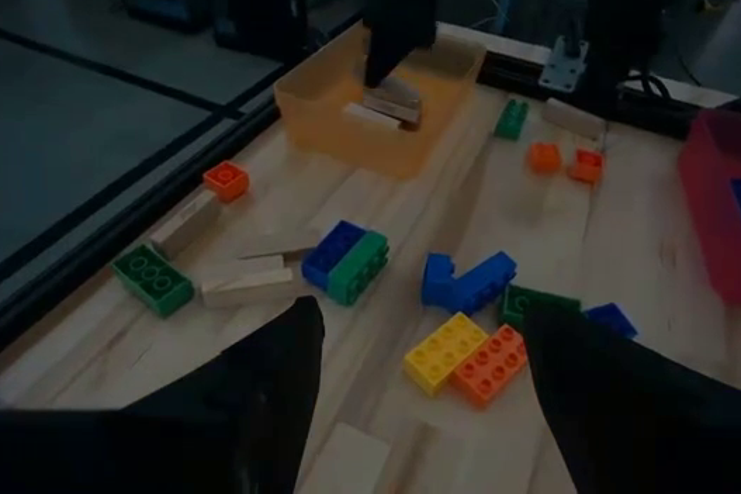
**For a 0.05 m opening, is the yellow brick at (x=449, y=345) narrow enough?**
Yes

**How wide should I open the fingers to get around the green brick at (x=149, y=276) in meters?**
0.034

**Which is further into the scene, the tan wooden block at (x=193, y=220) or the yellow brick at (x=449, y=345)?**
tan wooden block

